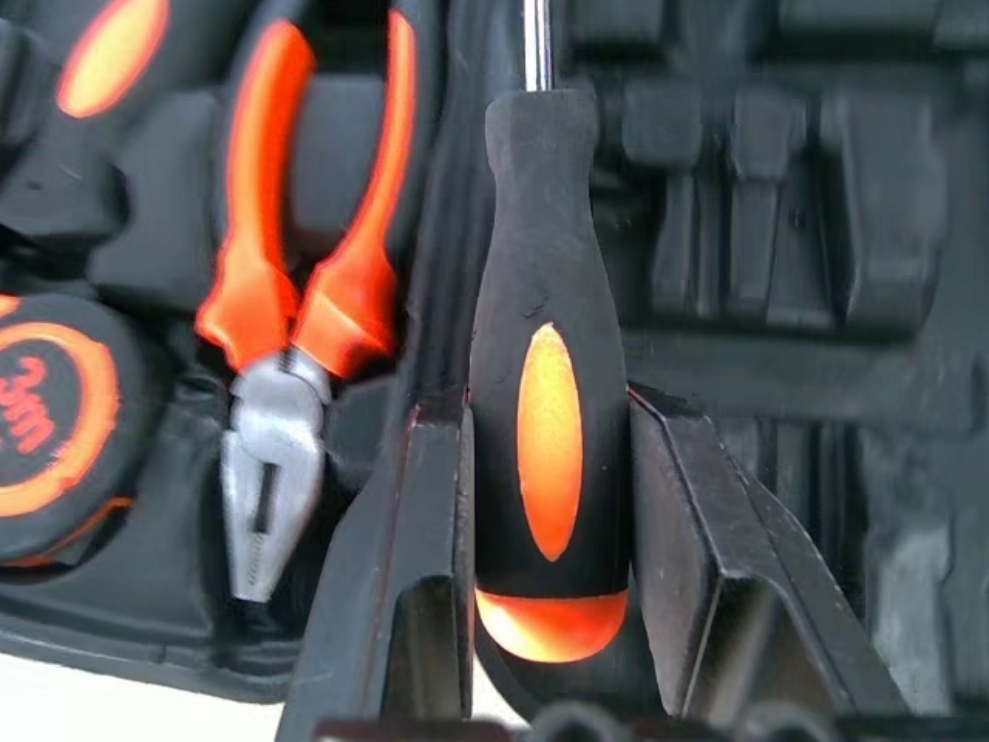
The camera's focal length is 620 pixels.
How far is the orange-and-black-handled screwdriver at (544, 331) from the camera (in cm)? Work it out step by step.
True span ≈ 2.0 cm
Endpoints: (475, 332), (619, 330)
Span in the image = √((619 − 475)² + (332 − 330)²) = 144 px
Distance from the camera = focal length × true span ÷ span in the image = 620 × 2.0 ÷ 144 = 8.6 cm
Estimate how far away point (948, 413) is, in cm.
11.4
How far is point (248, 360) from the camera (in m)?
0.116
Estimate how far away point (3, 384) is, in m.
0.117
